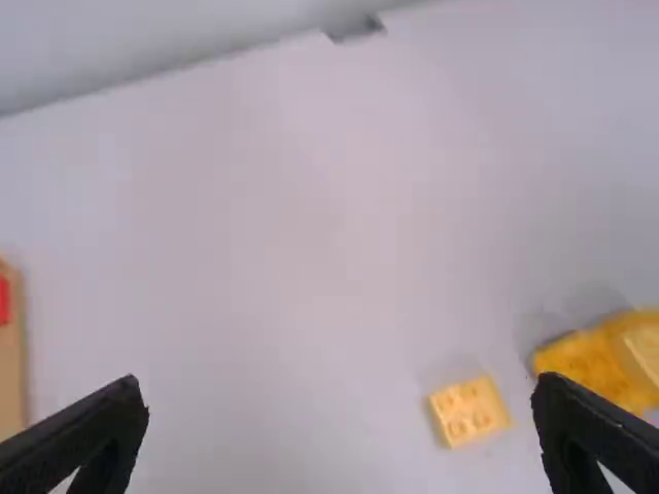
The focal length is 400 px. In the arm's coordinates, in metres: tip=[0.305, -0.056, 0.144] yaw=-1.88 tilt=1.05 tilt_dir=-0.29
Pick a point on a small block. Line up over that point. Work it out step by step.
Small block: pixel (471, 411)
Where the gripper would land: (351, 471)
Gap right in the image ~ 0.073 m
Gap up in the image ~ 0.030 m
Image right, in the arm's axes = (cos(yaw), sin(yaw)) = (cos(-1.88), sin(-1.88)) = (-0.304, -0.953)
Image up, in the arm's axes = (-sin(yaw), cos(yaw)) = (0.953, -0.304)
Move = gap right * image right + gap up * image up = 0.073 * (-0.304, -0.953) + 0.030 * (0.953, -0.304) = (0.006, -0.079) m
Goal = tip + move = (0.305, -0.056) + (0.006, -0.079) = (0.311, -0.135) m
Distance to move = sqrt(0.006**2 + (-0.079)**2) = 0.079 m
Lined up already (within 0.02 m)? 0.079 >= 0.02, so no
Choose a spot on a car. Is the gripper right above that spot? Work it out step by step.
Car: pixel (592, 368)
Where the gripper would land: (351, 471)
Gap right in the image ~ 0.154 m
Gap up in the image ~ 0.053 m
Image right, in the arm's axes = (cos(yaw), sin(yaw)) = (cos(-1.88), sin(-1.88)) = (-0.304, -0.953)
Image up, in the arm's axes = (-sin(yaw), cos(yaw)) = (0.953, -0.304)
Move = gap right * image right + gap up * image up = 0.154 * (-0.304, -0.953) + 0.053 * (0.953, -0.304) = (0.004, -0.163) m
Goal = tip + move = (0.305, -0.056) + (0.004, -0.163) = (0.309, -0.219) m
Distance to move = sqrt(0.004**2 + (-0.163)**2) = 0.163 m
Lined up (within 0.02 m)? 0.163 >= 0.02, so no
